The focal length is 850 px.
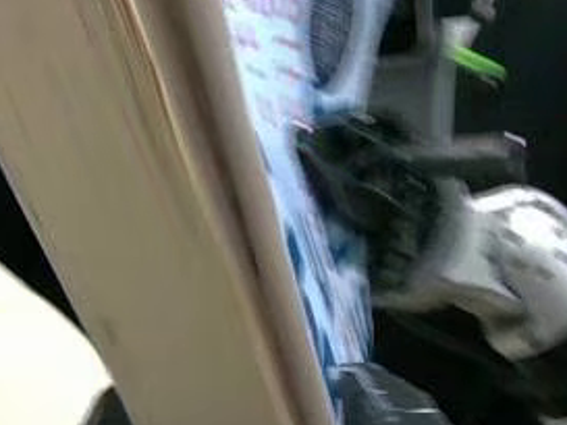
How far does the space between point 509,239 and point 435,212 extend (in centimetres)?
4.7

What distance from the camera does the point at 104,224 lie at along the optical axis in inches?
2.65

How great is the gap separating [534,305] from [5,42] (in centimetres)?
32.6

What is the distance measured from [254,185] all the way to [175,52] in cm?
1.2

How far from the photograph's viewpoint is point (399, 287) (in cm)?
33.3

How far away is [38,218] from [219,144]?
17mm

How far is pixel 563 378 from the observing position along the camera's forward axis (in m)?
0.374

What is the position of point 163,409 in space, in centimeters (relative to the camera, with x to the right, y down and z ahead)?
(-1.1, 1.7, 7.2)

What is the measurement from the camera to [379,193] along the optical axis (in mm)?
288

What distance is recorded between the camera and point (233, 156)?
6.7 centimetres

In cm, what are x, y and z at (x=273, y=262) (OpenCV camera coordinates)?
(-0.1, 0.4, 7.0)

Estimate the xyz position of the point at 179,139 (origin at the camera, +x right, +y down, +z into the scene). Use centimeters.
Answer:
(-0.8, -0.5, 6.4)

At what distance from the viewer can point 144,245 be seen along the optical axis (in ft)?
0.221

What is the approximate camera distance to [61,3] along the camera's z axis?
6.3 cm

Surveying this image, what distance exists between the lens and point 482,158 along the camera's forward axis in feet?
0.986

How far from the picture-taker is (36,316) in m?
0.564
